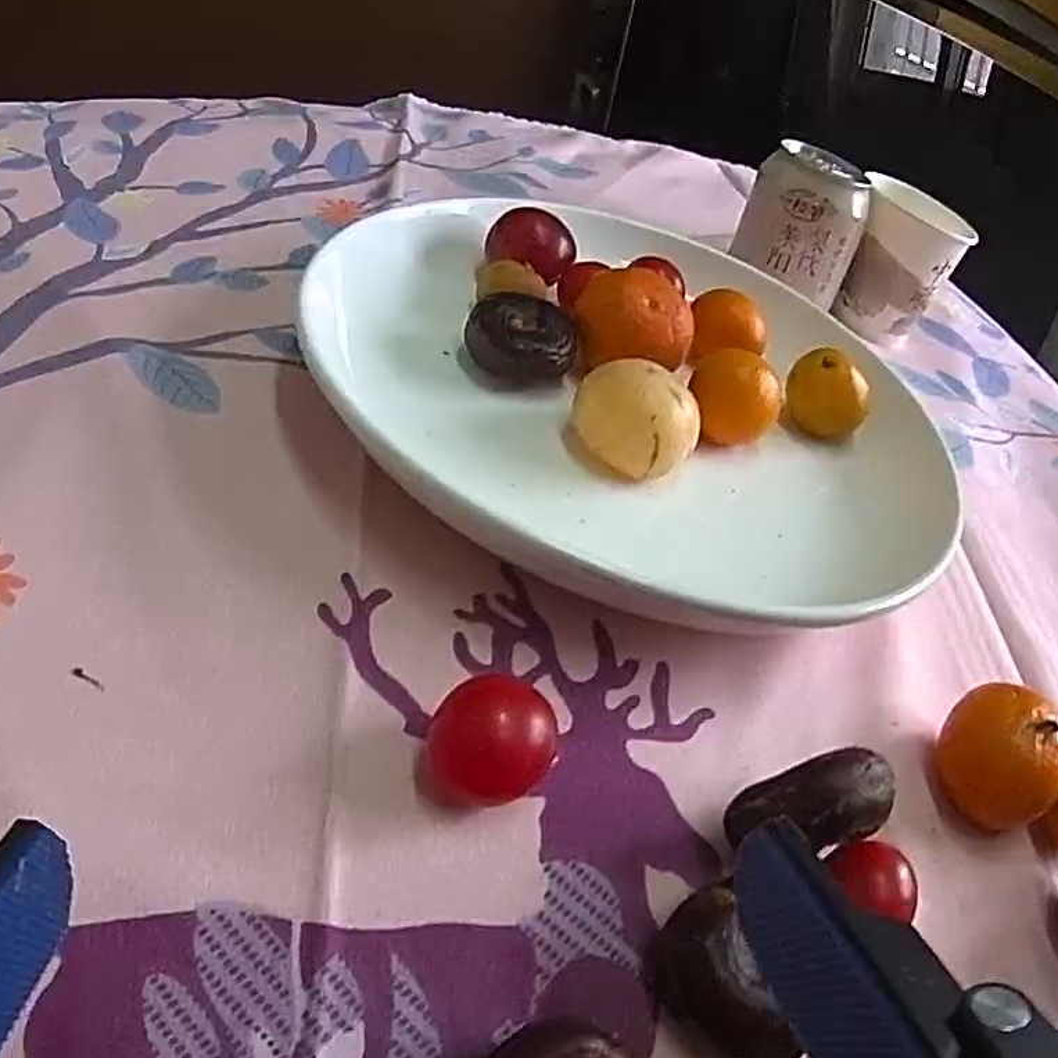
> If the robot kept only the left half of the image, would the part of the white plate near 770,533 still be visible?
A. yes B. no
B
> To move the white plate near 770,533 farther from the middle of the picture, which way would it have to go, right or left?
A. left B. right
B
